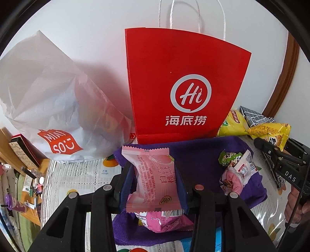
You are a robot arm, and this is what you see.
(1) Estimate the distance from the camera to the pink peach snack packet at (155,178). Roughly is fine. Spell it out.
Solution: ten centimetres
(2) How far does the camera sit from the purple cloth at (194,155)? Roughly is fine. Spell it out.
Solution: twenty-nine centimetres
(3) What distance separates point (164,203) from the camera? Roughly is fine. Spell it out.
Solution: nine centimetres
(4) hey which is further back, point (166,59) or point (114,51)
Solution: point (114,51)
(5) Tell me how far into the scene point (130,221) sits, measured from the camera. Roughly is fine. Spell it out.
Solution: sixteen centimetres
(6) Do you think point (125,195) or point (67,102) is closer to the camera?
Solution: point (125,195)
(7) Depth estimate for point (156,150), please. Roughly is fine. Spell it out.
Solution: twelve centimetres
